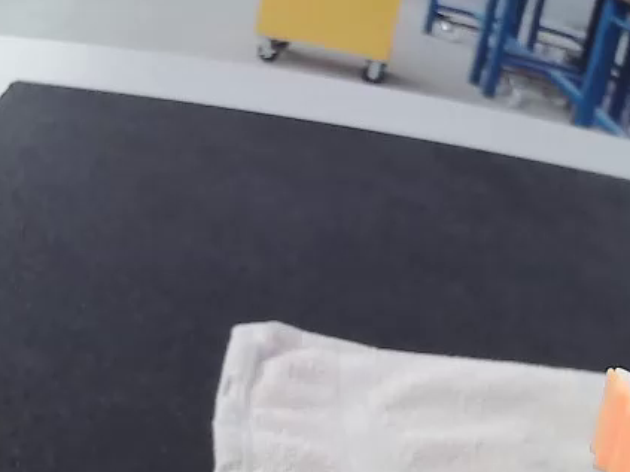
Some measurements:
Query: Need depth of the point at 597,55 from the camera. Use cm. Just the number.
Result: 279.4
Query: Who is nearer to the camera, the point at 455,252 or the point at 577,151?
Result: point at 455,252
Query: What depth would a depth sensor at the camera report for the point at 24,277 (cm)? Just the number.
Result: 50.2
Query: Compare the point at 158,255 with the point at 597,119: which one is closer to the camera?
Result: point at 158,255
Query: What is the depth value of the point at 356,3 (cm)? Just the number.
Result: 349.8
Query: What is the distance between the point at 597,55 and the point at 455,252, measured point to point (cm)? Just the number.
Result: 242.2
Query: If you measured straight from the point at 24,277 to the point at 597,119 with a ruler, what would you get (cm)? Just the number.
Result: 326.7
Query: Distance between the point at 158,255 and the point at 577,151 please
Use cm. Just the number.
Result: 65.7
